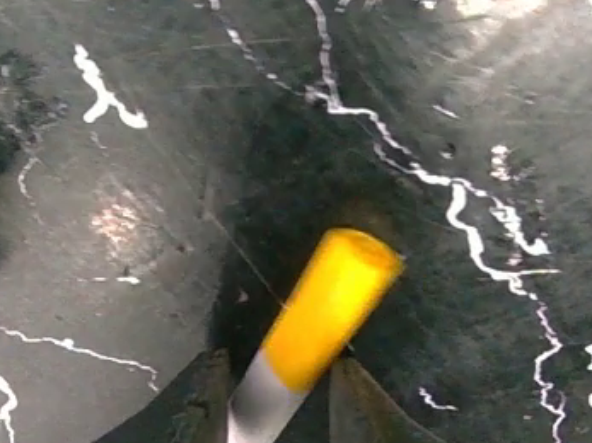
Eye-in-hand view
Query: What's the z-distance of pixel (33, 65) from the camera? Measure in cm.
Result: 12.2
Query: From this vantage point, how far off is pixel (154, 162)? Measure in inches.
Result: 5.1
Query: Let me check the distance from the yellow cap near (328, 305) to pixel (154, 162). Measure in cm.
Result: 3.9
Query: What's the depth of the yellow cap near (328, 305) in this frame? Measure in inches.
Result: 5.1
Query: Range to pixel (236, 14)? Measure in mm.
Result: 118
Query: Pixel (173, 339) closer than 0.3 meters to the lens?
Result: yes
